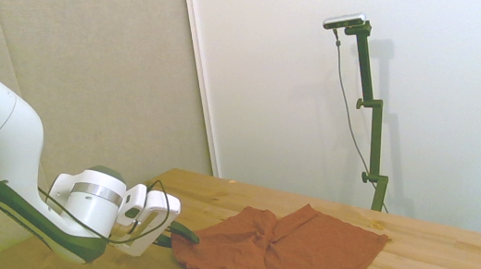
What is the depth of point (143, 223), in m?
0.811
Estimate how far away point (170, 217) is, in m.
0.801
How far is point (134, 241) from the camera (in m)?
0.845
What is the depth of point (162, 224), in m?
0.812
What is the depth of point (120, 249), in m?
0.857
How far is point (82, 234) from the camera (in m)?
0.631
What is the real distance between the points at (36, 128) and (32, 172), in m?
0.067
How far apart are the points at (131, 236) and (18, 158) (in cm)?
38.1
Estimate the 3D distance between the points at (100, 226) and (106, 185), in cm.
7.4
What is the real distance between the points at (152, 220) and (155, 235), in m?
0.051
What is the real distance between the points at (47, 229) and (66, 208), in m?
0.086
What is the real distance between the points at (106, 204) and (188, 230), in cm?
25.4
